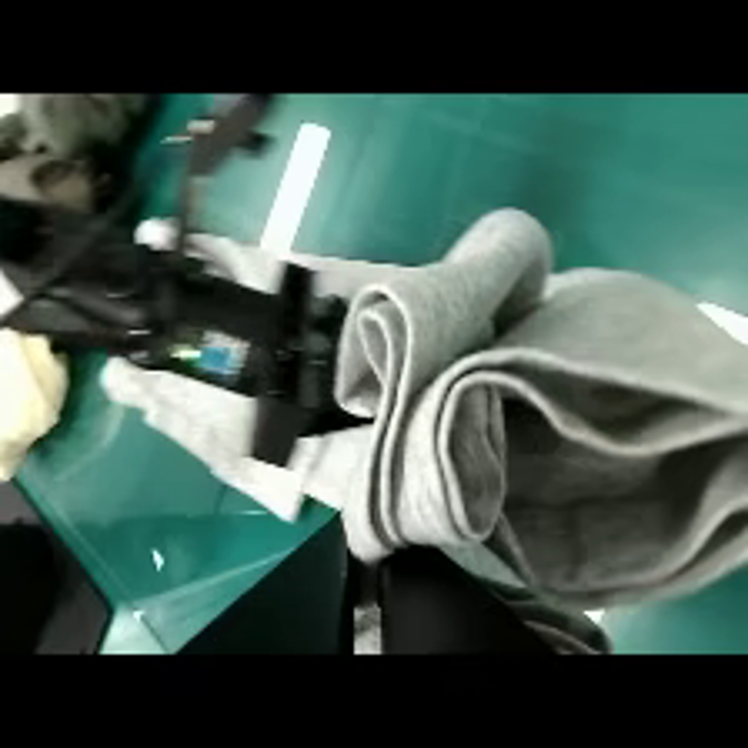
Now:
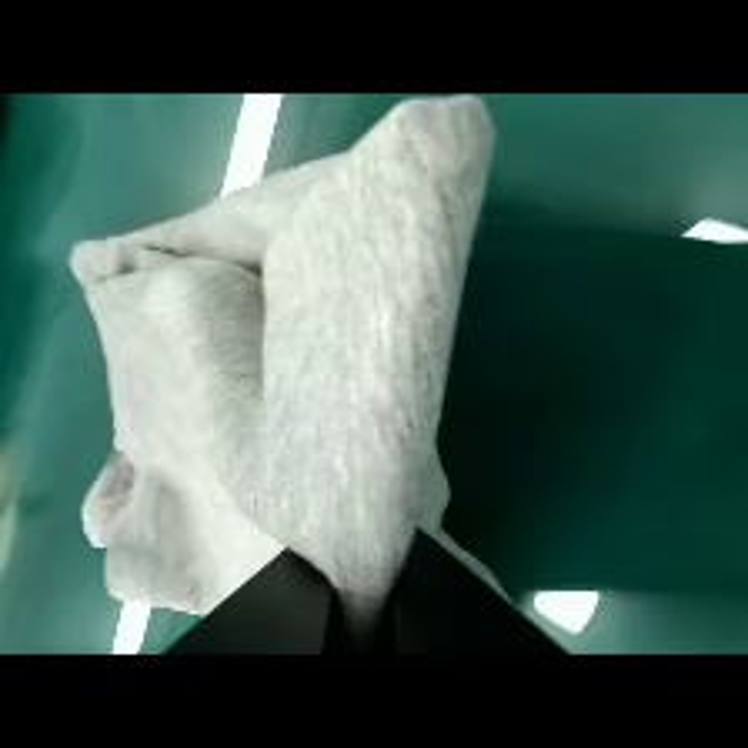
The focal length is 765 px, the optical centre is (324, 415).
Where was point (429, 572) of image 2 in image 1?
on the gripper
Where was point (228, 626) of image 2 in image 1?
on the gripper
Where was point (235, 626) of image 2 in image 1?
on the gripper
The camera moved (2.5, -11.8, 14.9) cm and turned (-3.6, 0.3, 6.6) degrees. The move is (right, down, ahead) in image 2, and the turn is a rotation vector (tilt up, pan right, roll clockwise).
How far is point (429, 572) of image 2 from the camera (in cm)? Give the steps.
Match in image 1: it moves with the camera, so can't triangulate
Depth by eye ≈ 12.9 cm
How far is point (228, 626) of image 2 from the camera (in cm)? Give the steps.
Match in image 1: it moves with the camera, so can't triangulate
Depth by eye ≈ 11.2 cm
